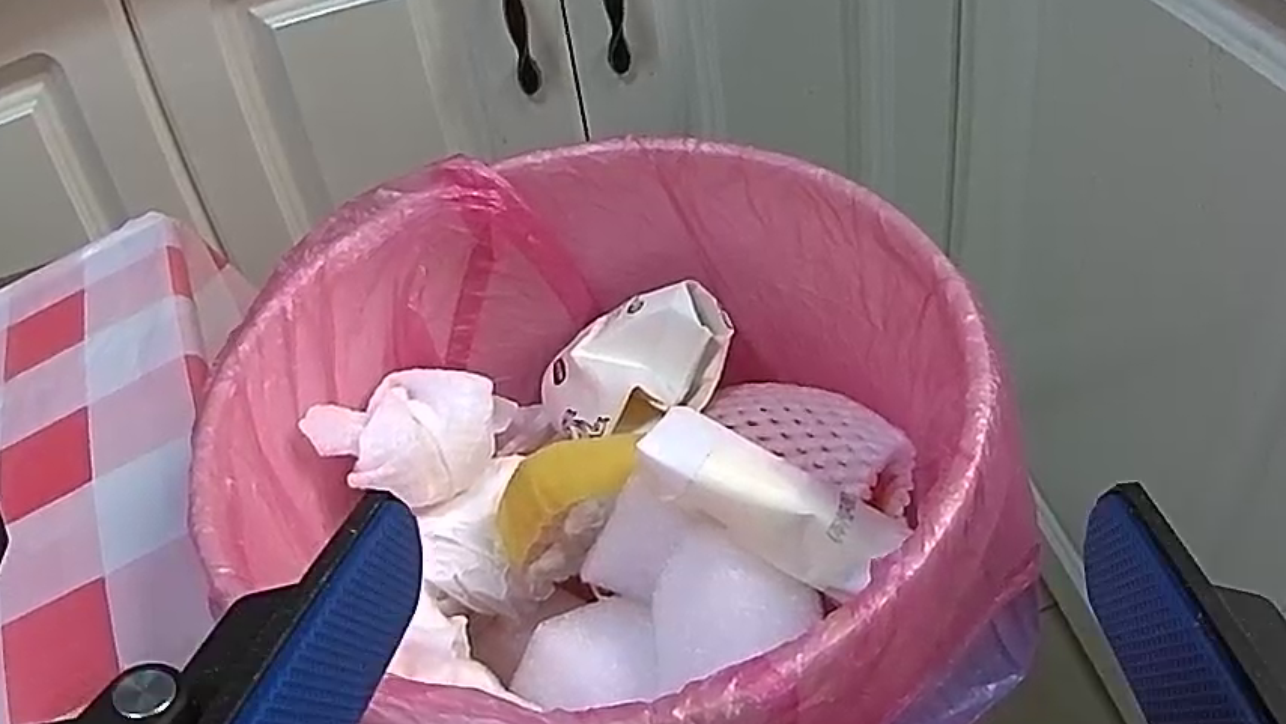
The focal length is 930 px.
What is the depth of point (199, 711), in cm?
6.8
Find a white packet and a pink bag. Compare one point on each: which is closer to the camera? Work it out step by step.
White packet: pixel (778, 511), depth ≈ 25.8 cm
Pink bag: pixel (468, 265), depth ≈ 35.0 cm
Comparison: 25.8 < 35.0
Answer: white packet
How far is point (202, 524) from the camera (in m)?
0.212
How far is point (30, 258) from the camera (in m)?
0.564
